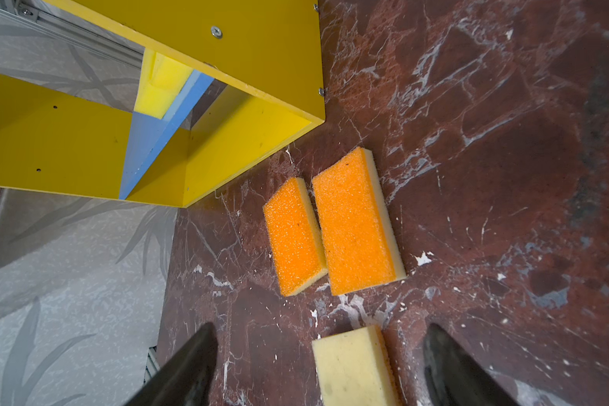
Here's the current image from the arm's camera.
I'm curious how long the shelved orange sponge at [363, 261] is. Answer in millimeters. About 113 millimeters, I think.
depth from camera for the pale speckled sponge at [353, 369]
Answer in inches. 8.4 inches, roughly.
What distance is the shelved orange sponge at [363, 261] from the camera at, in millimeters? The shelved orange sponge at [363, 261] sits about 225 millimeters away.
